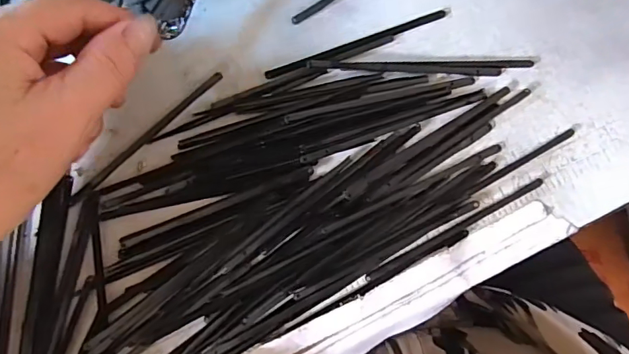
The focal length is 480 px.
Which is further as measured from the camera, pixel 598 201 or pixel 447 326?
pixel 447 326

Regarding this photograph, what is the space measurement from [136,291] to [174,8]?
0.483 feet

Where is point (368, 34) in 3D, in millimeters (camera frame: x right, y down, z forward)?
(28, -75, 252)

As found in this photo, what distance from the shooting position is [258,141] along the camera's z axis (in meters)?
0.240

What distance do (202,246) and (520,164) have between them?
16.3 cm

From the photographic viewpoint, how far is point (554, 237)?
0.243 m

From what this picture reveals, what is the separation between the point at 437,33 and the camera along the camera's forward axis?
253mm

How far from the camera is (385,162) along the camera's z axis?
241mm

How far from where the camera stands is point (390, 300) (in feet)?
0.763

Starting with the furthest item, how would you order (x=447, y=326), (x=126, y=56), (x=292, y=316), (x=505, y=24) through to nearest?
1. (x=447, y=326)
2. (x=505, y=24)
3. (x=292, y=316)
4. (x=126, y=56)

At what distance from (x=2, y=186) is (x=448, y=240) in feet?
0.624

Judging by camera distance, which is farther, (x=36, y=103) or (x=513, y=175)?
(x=513, y=175)

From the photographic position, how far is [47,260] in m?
0.232

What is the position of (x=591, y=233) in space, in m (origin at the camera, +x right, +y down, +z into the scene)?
(0.339, 0.068, 0.605)

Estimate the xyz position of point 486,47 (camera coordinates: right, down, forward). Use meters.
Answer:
(0.091, -0.068, 0.255)

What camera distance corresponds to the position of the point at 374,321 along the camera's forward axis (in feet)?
0.766

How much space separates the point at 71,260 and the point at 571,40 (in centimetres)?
27.8

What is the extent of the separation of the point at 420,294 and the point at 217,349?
0.327 ft

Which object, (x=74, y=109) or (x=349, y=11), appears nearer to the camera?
(x=74, y=109)

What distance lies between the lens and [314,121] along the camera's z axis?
243 mm

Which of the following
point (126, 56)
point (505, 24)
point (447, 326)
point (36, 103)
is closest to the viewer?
point (36, 103)

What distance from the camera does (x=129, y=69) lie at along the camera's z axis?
7.79 inches

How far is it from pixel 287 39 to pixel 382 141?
0.241 feet
